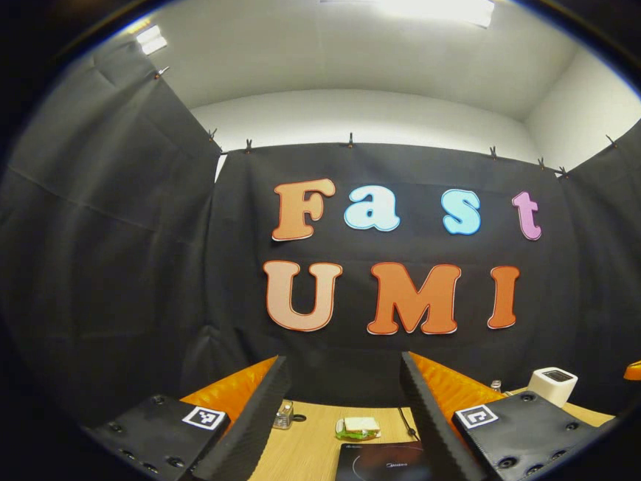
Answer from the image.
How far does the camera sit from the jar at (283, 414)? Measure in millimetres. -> approximately 522mm
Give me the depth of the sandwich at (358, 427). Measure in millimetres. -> approximately 472mm
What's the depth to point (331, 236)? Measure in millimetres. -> approximately 906mm
